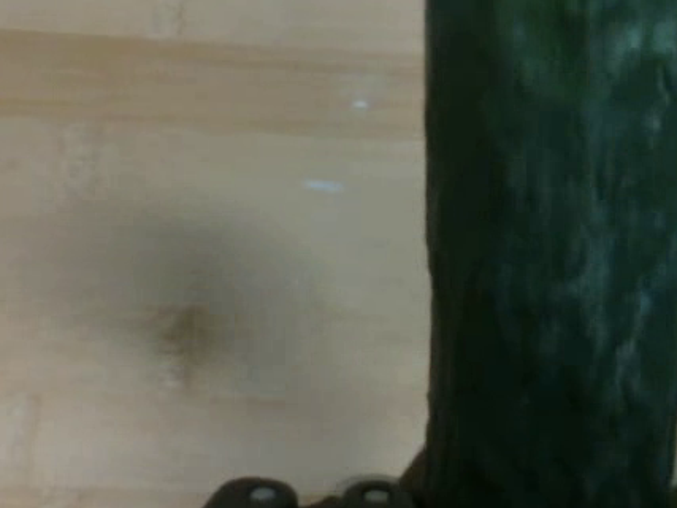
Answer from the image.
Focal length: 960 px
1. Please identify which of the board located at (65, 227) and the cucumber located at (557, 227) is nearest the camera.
the cucumber
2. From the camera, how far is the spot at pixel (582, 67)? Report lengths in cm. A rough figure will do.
10 centimetres
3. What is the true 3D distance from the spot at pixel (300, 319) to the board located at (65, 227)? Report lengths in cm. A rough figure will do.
7 centimetres
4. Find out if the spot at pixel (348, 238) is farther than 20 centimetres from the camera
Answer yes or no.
yes
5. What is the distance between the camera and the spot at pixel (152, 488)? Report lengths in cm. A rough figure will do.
25 centimetres
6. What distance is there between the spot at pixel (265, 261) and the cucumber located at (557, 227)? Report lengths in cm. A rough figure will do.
16 centimetres
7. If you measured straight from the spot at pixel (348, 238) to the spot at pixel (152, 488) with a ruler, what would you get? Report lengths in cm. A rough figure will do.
8 centimetres
